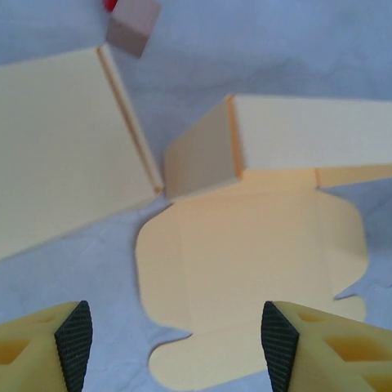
Q: In terms of depth, which comes first from the camera: the broad pale panel near column 15, row 156 or point column 391, row 245?
1. the broad pale panel near column 15, row 156
2. point column 391, row 245
A: 1.
Q: Depth of point column 12, row 185 from the viewer?
1. 168mm
2. 103mm
3. 63mm
A: 1.
Q: What distance separates point column 298, row 72 from the camera?
1. 504mm
2. 319mm
3. 797mm
4. 202mm
A: 2.
Q: How far away does point column 150, row 176 sit from the point where this was shot?
1. 404mm
2. 202mm
3. 101mm
4. 807mm
A: 2.
Q: Can you tell how far point column 94, row 98 is from the camera?
1. 99mm
2. 194mm
A: 2.
Q: How far does point column 366, row 310 lie from the point of view of this shot?
1. 1033mm
2. 566mm
3. 310mm
A: 3.
Q: How far is point column 273, row 203 from where the picture was taken?
1. 286mm
2. 507mm
3. 898mm
A: 1.
Q: how far apart point column 391, row 245 and the broad pale panel near column 15, row 156
1. 179mm
2. 346mm
3. 668mm
4. 93mm
A: 2.
